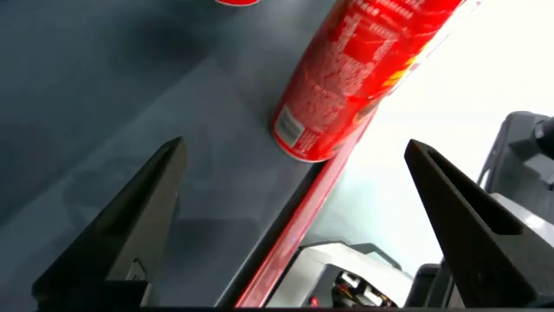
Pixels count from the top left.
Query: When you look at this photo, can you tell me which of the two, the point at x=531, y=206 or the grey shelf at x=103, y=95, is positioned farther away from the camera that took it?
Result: point at x=531, y=206
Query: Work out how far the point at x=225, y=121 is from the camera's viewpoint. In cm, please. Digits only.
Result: 23.6
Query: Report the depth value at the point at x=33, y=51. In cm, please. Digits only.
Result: 22.3
